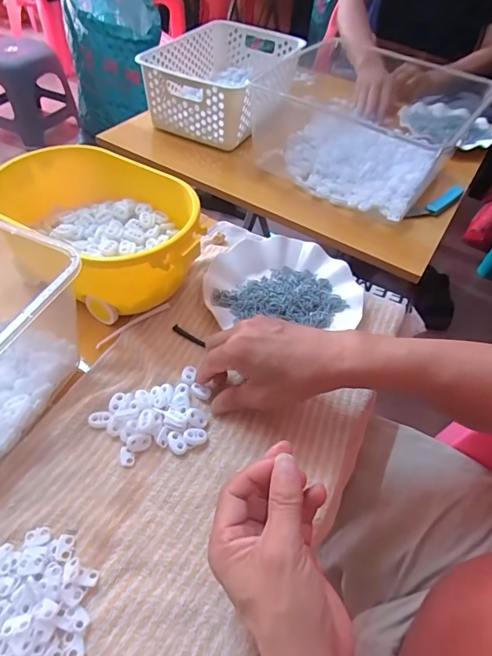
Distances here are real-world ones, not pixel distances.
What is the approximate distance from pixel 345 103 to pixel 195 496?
0.861 metres

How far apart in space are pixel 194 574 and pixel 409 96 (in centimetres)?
112.0

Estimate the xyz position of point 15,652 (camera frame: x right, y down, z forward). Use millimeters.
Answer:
(-152, 214, 272)

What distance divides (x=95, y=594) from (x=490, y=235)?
1.478 metres

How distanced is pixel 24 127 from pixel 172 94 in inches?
46.96

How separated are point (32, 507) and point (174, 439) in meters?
0.125

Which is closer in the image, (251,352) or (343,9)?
(251,352)

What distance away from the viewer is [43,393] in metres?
0.370

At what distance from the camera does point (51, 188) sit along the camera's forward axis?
510 mm

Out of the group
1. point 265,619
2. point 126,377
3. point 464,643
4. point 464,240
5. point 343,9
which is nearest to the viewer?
point 265,619

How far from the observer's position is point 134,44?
3.482 feet

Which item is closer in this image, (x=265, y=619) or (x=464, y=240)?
(x=265, y=619)

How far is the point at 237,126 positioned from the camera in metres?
0.702

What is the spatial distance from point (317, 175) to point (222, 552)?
60.0cm

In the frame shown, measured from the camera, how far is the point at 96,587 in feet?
0.997

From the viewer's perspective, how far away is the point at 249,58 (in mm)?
860

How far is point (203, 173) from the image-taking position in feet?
2.309

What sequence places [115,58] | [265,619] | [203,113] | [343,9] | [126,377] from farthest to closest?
[115,58] → [343,9] → [203,113] → [126,377] → [265,619]

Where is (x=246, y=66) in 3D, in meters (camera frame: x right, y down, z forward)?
(0.000, -0.553, 0.871)

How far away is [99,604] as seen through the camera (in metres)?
0.298

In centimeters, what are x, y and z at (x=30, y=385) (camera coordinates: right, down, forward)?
(-19.5, 5.2, 37.1)

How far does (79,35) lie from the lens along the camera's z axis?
1.063 m

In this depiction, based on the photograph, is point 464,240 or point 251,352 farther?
point 464,240
